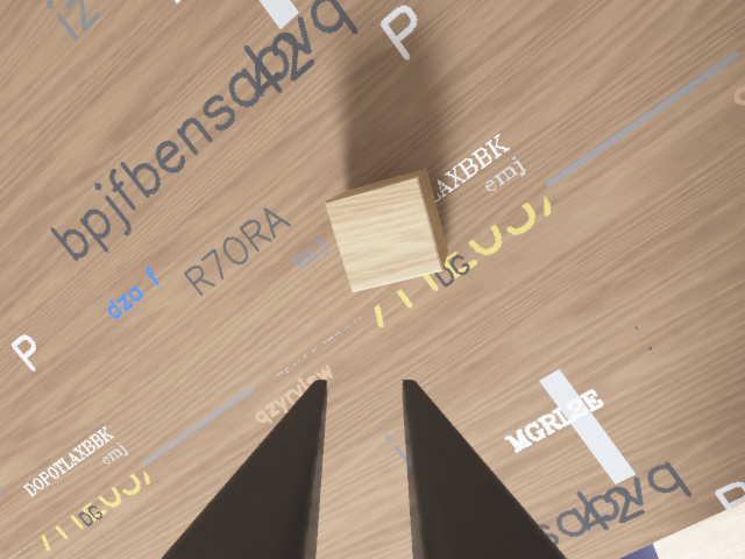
Are my finger tips less than 3.3 inches off from the cube?
No.

my fingertips and the spot at (212, 224), less than 16 inches apart?
Yes.

how much up/down does the arm need to go, in the gripper's own frame, to face the spot at (225, 420) straight on
9 inches down.

Is the spot at (225, 420) located on the left relative to the gripper in this image?
Yes.

if the hand moves 4 inches straight ahead, does it still fall short of the spot at (225, 420)
Yes.

How far does the arm still need to advance before the fingertips are even with the spot at (725, 302)?
Roughly 8 inches.

Which way, and how far, should the hand shift sideways to be centered on the spot at (725, 302)?
8 inches right.

